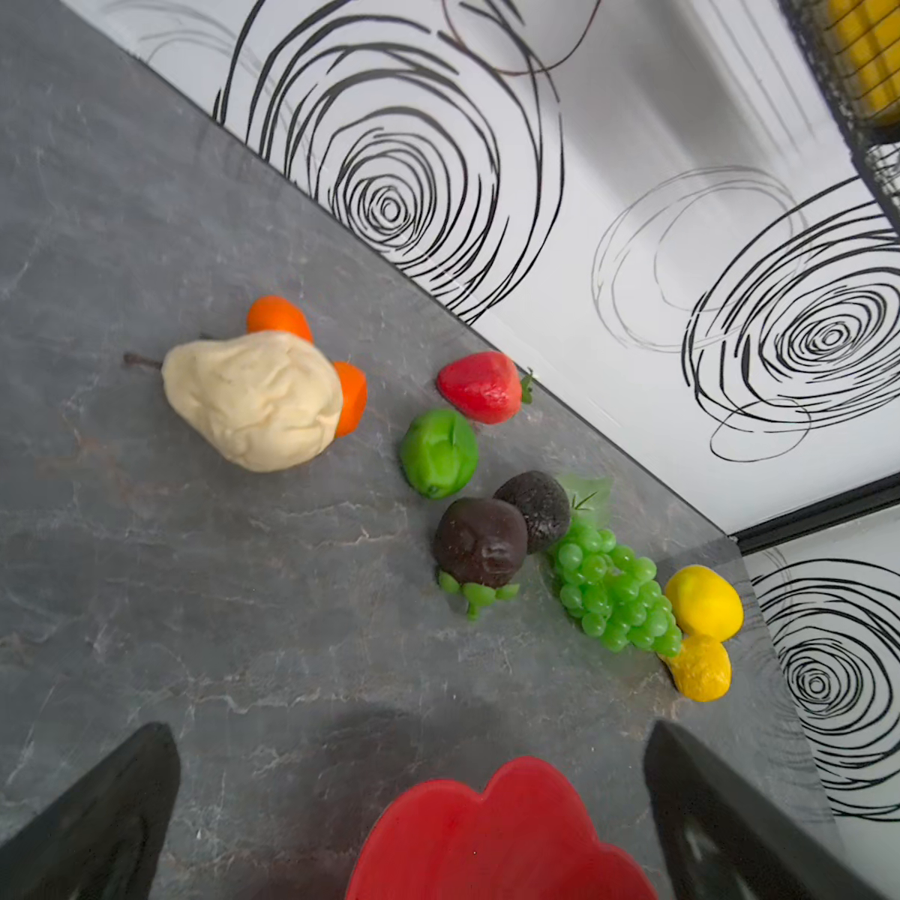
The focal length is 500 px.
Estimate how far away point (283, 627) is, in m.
0.253
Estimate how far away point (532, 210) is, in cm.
48.4
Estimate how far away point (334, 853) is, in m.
0.224
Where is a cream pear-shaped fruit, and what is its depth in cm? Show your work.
Position in the image: (256, 388)
Edge pixels: (179, 414), (341, 389)
Size in pixels = √((341 - 179)² + (414 - 389)²) = 164 px
Actual size ≈ 8.1 cm
Depth = focal length · actual size / size in pixels = 500 · 8.1 / 164 = 24.7 cm
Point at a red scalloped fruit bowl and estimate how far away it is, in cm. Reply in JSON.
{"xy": [455, 845], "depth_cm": 23.4}
